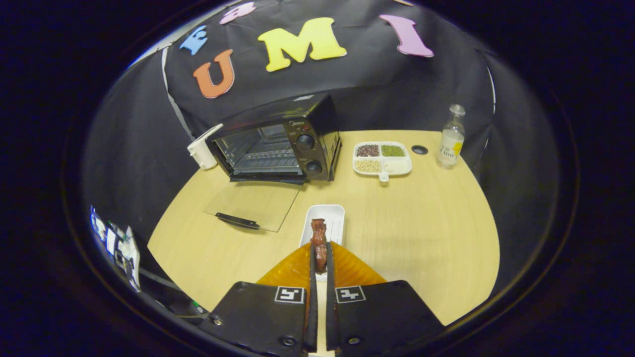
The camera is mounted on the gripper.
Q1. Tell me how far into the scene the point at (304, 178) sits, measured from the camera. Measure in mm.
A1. About 397 millimetres.

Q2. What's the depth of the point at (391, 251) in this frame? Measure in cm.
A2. Roughly 23.2 centimetres.

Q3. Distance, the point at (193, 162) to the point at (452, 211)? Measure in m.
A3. Somewhere around 1.386 metres.

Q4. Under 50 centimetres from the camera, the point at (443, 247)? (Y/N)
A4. Y

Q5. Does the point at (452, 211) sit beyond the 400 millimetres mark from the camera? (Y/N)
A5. N

